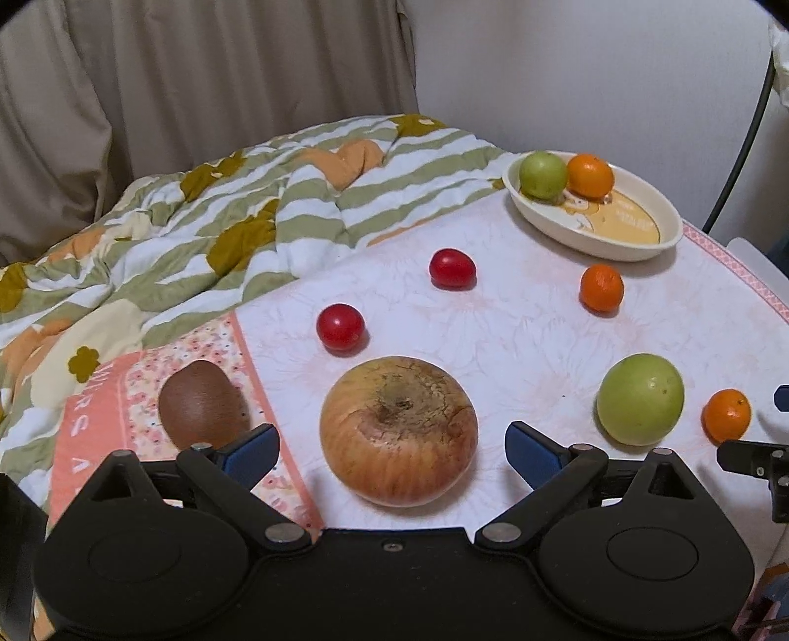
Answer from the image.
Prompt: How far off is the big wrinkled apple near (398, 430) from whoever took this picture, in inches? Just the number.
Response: 5.5

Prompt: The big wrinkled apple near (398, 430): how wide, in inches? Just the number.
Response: 2.7

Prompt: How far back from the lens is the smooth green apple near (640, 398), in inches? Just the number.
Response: 6.2

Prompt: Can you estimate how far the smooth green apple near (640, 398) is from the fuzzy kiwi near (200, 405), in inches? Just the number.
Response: 9.4

